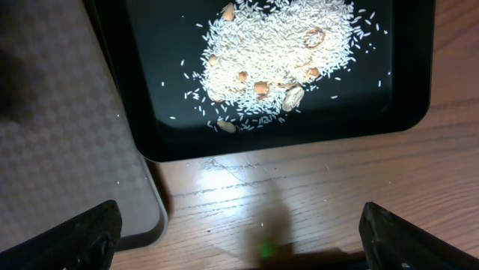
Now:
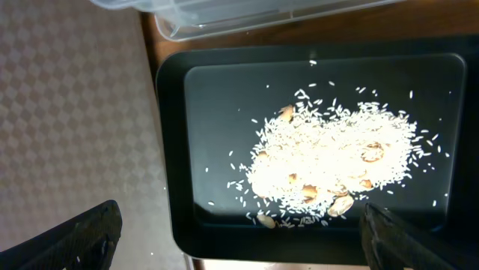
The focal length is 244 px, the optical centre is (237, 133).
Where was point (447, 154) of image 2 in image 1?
[385, 32]
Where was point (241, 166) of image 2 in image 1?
[194, 75]
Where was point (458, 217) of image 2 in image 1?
[400, 91]
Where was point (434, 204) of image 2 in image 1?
[379, 84]
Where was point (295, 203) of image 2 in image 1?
[251, 104]
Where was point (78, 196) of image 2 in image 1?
[46, 132]
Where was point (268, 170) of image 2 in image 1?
[219, 72]
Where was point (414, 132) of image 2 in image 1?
[352, 13]
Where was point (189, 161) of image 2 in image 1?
[144, 77]
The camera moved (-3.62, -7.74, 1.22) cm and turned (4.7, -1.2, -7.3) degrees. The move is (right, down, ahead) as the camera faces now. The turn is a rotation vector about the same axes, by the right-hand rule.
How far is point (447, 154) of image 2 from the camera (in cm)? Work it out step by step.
Match in image 1: (385, 32)
Lens distortion: small
With the camera's turn undone = (385, 32) rotated by (-4.7, 1.2, 7.3) degrees = (398, 73)
Disparity in y = 73 - 154 = -81 px
Pixels from centre = 73 - 133 = -60 px
Depth = (focal length * move down - pixels from centre * move ahead) / disparity = (244 * (-7.74) - (-60) * 1.22) / (-81) = (-1888.56 - (-73.2)) / (-81) = -1815.36 / (-81) = 22.4 cm
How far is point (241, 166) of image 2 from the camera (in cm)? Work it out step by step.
Match in image 1: (194, 75)
Lens distortion: small
With the camera's turn undone = (194, 75) rotated by (-4.7, 1.2, 7.3) degrees = (206, 91)
Disparity in y = 91 - 166 = -75 px
Pixels from centre = 91 - 133 = -42 px
Depth = (focal length * move down - pixels from centre * move ahead) / disparity = (244 * (-7.74) - (-42) * 1.22) / (-75) = (-1888.56 - (-51.24)) / (-75) = -1837.32 / (-75) = 24.5 cm
